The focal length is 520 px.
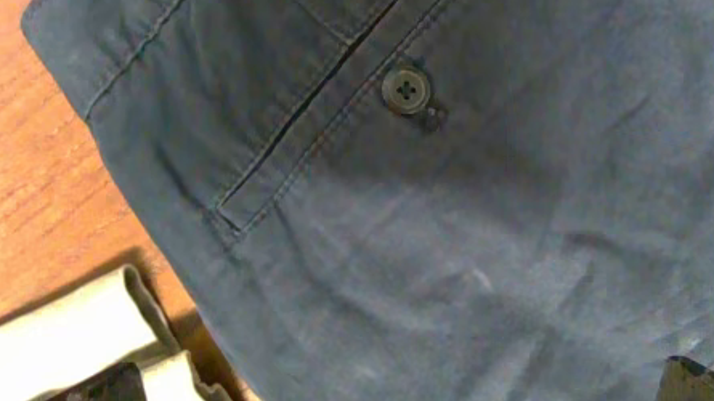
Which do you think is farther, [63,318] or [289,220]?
[63,318]

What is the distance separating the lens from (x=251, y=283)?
0.178 m

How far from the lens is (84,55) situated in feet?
0.598

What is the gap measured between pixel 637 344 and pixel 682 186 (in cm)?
5.0

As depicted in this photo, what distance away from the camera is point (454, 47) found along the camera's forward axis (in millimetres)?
162

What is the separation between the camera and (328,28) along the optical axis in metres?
0.168

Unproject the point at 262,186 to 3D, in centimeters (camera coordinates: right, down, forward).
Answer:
(-3.1, -0.4, 17.5)

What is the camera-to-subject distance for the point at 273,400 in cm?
17.8

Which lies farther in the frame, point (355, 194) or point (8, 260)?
point (8, 260)

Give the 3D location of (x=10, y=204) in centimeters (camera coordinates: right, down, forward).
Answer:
(-12.8, 0.2, 20.2)

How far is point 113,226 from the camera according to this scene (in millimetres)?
197

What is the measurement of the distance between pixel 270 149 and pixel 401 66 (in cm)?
5.0

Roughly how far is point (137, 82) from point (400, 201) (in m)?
0.096

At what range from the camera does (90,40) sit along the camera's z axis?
18.1 centimetres

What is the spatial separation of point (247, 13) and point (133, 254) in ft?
0.314

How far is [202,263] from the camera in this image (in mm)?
181

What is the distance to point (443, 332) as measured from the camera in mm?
165

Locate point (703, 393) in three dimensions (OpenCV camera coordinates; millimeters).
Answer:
(53, 29, 74)

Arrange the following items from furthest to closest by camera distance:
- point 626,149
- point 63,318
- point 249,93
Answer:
point 63,318
point 249,93
point 626,149

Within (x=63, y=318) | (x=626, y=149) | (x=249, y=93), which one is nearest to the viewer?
(x=626, y=149)

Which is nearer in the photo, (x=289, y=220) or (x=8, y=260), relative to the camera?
(x=289, y=220)

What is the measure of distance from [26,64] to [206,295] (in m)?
0.110

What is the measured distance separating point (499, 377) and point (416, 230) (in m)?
0.054
